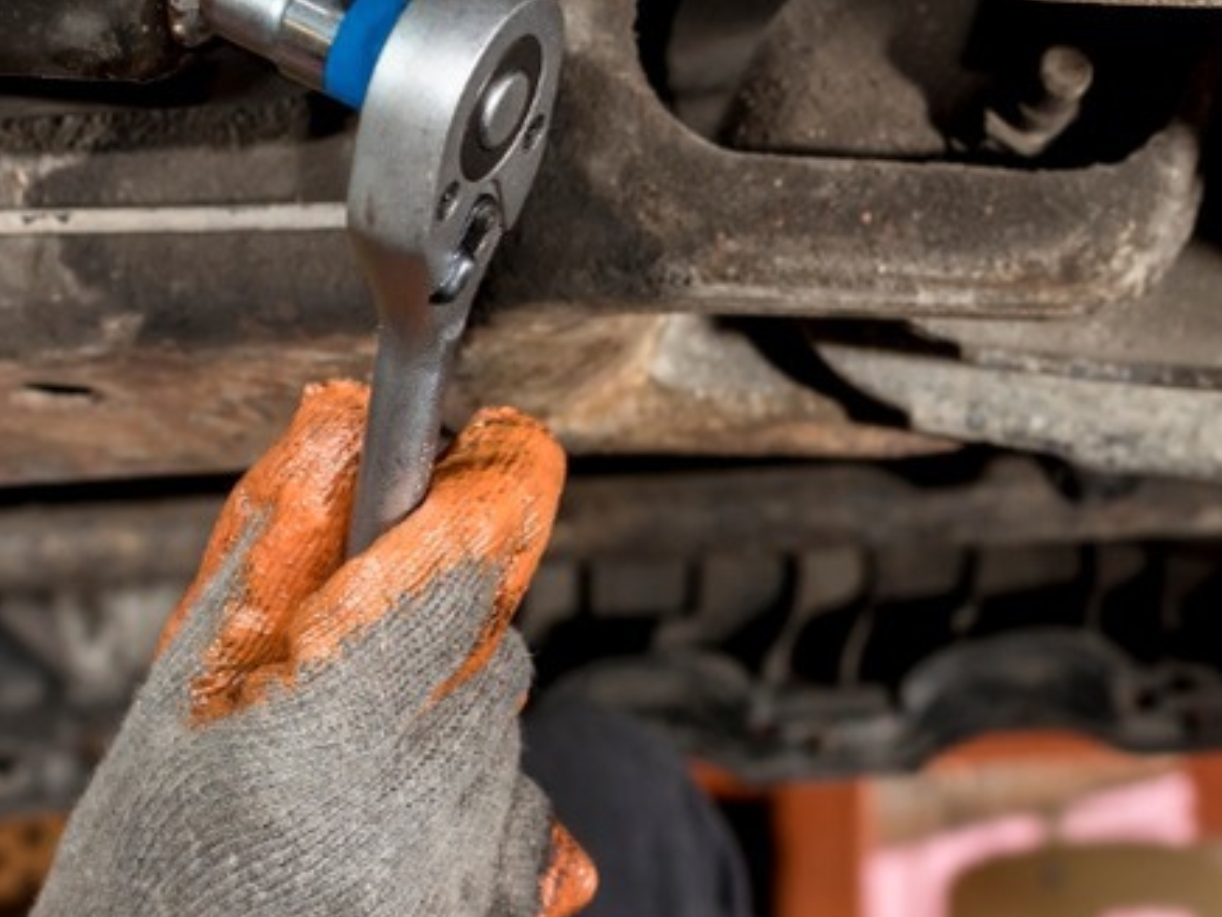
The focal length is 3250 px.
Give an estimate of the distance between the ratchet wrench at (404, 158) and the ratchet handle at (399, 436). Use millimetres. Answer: 100 mm
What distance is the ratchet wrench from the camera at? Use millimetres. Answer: 729 mm
